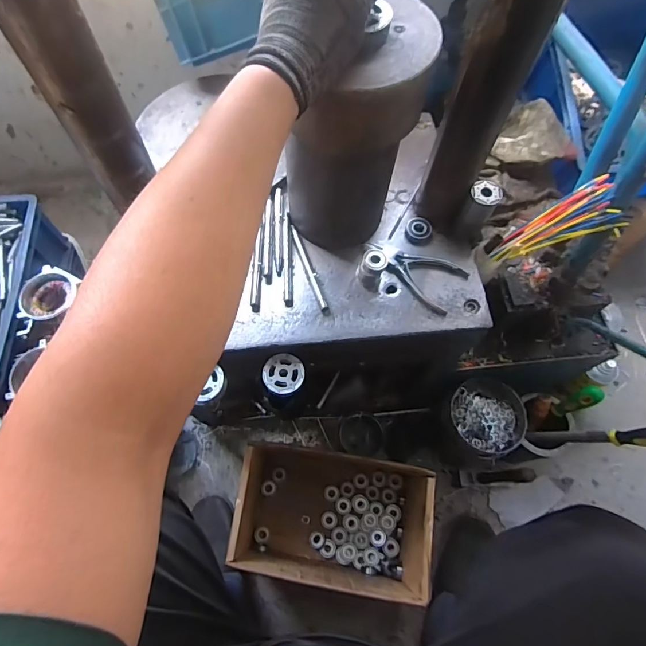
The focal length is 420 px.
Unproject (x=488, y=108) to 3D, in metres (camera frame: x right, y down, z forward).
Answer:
(0.168, -0.220, 0.436)

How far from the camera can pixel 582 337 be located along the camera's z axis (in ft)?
2.422

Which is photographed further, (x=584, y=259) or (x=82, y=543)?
(x=584, y=259)

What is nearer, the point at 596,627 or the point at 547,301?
the point at 596,627

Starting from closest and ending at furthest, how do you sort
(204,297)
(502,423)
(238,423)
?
(204,297), (502,423), (238,423)

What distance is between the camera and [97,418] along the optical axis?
18.9cm

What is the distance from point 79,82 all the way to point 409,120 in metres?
0.300

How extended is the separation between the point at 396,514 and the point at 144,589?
685 mm

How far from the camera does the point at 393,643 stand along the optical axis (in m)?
0.771

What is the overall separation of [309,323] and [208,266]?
30.9cm

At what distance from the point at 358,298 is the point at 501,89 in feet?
0.881

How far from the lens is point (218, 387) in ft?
1.719

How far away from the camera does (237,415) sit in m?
0.899

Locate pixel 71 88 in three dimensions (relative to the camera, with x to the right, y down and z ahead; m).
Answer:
(-0.222, -0.207, 0.355)

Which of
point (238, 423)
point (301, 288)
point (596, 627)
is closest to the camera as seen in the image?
point (596, 627)

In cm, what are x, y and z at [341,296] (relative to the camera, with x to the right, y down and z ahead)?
(2.2, -3.4, 54.5)

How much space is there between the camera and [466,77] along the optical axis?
0.419m

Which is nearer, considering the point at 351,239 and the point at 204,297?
the point at 204,297

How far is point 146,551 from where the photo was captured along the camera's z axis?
0.694ft

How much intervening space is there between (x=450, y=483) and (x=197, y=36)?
0.923m

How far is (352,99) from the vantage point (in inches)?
13.50

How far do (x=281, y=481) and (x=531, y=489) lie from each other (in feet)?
1.662

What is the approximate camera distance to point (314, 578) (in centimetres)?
63.7
